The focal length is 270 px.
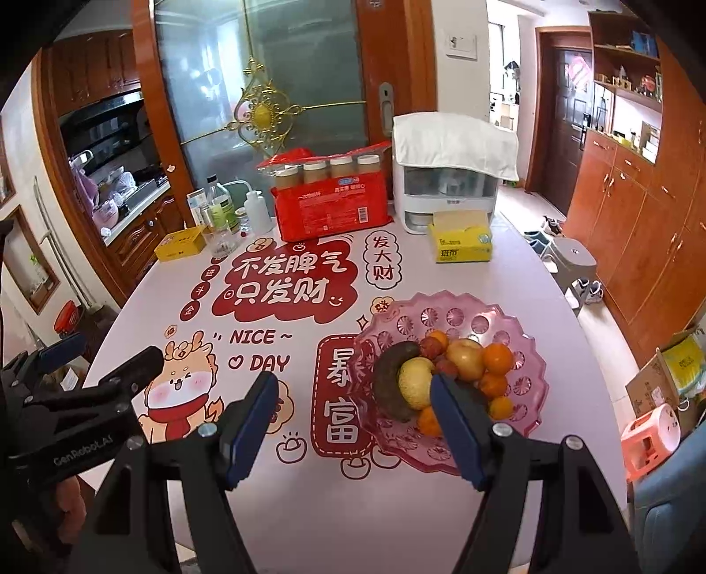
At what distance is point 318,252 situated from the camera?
25.26 inches

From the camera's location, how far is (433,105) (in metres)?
0.550

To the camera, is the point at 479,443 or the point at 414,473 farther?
the point at 414,473

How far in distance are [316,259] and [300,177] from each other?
0.205 metres

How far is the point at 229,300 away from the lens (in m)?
0.551

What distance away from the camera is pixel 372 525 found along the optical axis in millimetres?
249

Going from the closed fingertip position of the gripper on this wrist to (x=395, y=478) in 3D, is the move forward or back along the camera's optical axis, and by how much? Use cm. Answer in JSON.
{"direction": "forward", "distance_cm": 16.2}

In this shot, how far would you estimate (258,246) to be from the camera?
2.280 ft

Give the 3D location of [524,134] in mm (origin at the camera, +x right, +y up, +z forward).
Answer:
(1997, 1972, 2213)

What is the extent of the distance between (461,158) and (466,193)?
101mm

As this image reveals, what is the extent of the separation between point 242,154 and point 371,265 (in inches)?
21.49

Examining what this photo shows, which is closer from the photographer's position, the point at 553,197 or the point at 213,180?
the point at 213,180

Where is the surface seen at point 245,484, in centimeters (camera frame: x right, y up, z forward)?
(-15.0, -25.0, 29.2)

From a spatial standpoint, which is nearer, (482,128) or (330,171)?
(482,128)

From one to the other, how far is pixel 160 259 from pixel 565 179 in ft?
10.949

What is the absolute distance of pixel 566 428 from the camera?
28.7 cm

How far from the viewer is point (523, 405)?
0.287 m

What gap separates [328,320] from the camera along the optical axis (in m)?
0.489

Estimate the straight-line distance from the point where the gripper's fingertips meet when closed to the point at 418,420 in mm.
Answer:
223

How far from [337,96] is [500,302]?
0.663 metres

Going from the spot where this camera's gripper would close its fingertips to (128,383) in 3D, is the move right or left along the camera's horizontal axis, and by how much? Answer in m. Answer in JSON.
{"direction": "left", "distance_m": 0.119}

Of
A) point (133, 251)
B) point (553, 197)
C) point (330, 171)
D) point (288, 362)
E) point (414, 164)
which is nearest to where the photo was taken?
point (288, 362)

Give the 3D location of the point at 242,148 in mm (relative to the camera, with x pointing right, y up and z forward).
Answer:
(-341, 476, 675)

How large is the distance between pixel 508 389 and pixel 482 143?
19.54 inches

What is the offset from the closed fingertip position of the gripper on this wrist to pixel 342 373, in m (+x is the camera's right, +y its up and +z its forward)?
(-0.019, -0.072, 0.283)

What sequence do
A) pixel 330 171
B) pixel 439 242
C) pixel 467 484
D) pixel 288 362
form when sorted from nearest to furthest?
pixel 467 484, pixel 288 362, pixel 439 242, pixel 330 171

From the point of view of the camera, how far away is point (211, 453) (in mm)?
67
